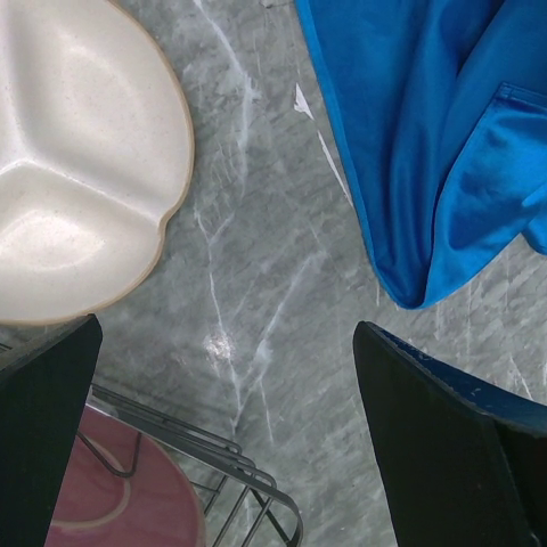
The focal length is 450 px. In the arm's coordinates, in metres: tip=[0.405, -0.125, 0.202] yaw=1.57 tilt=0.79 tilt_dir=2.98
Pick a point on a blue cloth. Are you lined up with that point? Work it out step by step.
Blue cloth: pixel (450, 94)
Going straight down, the gripper lands at: (195, 274)
Gap right in the picture ≈ 0.167 m
Gap up in the picture ≈ 0.125 m
Picture right, in the arm's axes = (cos(yaw), sin(yaw)) = (cos(1.57), sin(1.57)) = (0.001, 1.000)
Picture up, in the arm's axes = (-sin(yaw), cos(yaw)) = (-1.000, 0.001)
Move = gap right * picture right + gap up * picture up = 0.167 * (0.001, 1.000) + 0.125 * (-1.000, 0.001) = (-0.125, 0.167) m
Goal = tip + move = (0.405, -0.125) + (-0.125, 0.167) = (0.280, 0.042) m
Length of the move = sqrt((-0.125)^2 + 0.167^2) = 0.209 m
Lined up (within 0.02 m)? 0.209 >= 0.02, so no
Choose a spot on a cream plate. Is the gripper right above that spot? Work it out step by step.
Cream plate: pixel (37, 133)
Going straight down, the gripper lands at: (195, 274)
Gap right in the picture ≈ -0.100 m
Gap up in the picture ≈ 0.091 m
Picture right, in the arm's axes = (cos(yaw), sin(yaw)) = (cos(1.57), sin(1.57)) = (0.001, 1.000)
Picture up, in the arm's axes = (-sin(yaw), cos(yaw)) = (-1.000, 0.001)
Move = gap right * picture right + gap up * picture up = -0.100 * (0.001, 1.000) + 0.091 * (-1.000, 0.001) = (-0.091, -0.100) m
Goal = tip + move = (0.405, -0.125) + (-0.091, -0.100) = (0.314, -0.225) m
Length of the move = sqrt((-0.091)^2 + (-0.100)^2) = 0.135 m
Lined up (within 0.02 m)? 0.135 >= 0.02, so no
